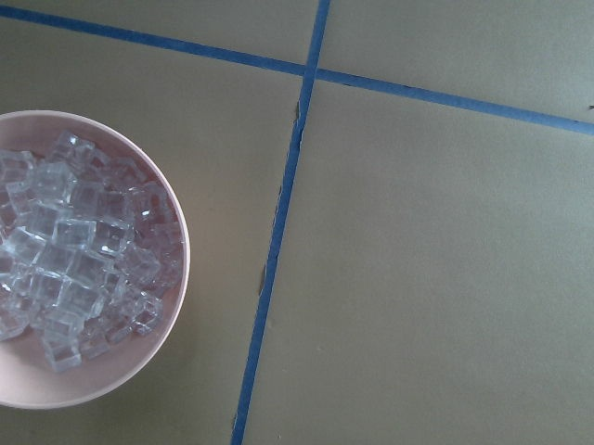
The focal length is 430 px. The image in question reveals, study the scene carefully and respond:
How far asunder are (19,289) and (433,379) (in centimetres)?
35.5

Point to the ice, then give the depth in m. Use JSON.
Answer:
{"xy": [74, 270], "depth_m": 0.323}

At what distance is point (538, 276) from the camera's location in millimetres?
395

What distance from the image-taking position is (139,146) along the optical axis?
15.24 inches

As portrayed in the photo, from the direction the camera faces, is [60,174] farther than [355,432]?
No

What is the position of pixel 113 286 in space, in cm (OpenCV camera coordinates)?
(-14.2, 5.0, 33.1)

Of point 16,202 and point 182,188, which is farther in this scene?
point 182,188

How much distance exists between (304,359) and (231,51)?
28.7cm

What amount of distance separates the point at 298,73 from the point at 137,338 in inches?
10.41

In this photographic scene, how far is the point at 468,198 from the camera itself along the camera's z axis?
39.3cm

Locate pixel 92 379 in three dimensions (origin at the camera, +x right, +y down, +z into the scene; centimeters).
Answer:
(-15.0, 11.6, 31.3)

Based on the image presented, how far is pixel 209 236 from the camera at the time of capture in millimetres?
387

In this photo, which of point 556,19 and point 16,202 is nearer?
point 16,202

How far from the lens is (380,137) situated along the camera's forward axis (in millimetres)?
392

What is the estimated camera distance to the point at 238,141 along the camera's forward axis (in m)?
0.39

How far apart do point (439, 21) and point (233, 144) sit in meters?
0.22

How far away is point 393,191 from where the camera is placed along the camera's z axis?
1.285ft

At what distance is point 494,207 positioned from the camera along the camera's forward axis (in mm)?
394
